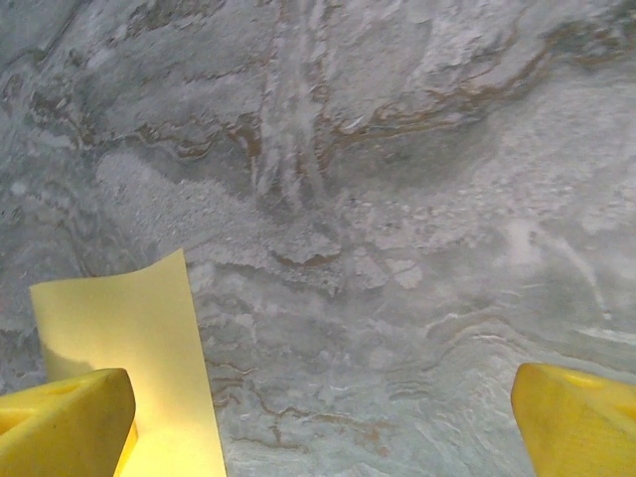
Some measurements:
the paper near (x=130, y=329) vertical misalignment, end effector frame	Down 0.092m
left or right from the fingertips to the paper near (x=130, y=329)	Left
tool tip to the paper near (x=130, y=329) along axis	0.138m
